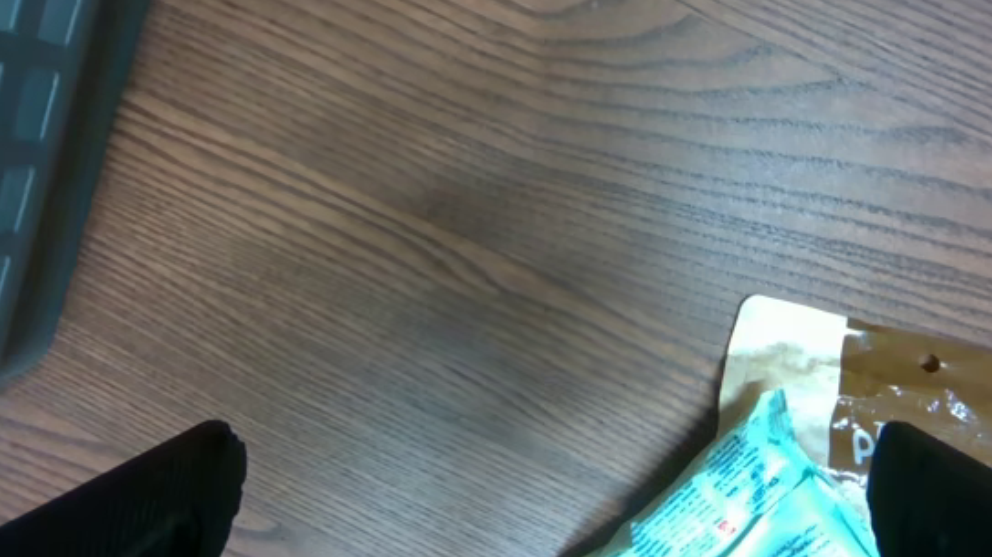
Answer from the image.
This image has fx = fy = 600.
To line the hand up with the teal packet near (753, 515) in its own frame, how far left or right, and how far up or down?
right by 79 mm / down by 117 mm
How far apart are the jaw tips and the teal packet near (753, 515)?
around 165 mm
